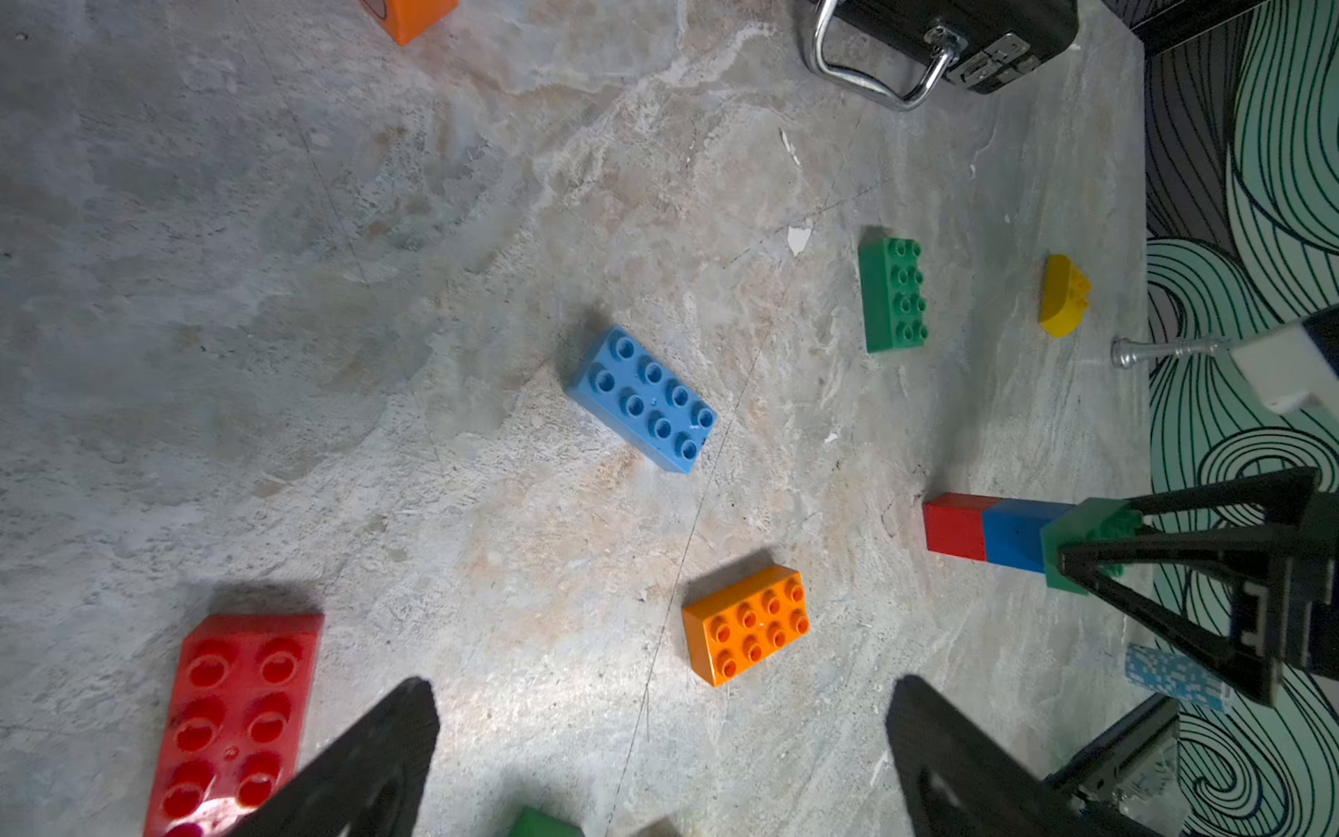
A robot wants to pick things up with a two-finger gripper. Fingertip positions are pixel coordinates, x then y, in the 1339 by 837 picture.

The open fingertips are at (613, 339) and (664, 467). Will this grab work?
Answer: No

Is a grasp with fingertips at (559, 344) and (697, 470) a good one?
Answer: Yes

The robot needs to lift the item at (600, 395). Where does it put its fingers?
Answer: [[607, 457], [666, 355]]

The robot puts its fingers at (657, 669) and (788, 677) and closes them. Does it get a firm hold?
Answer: No

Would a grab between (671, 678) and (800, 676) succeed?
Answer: No

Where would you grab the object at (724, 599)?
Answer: [[690, 555], [777, 677]]

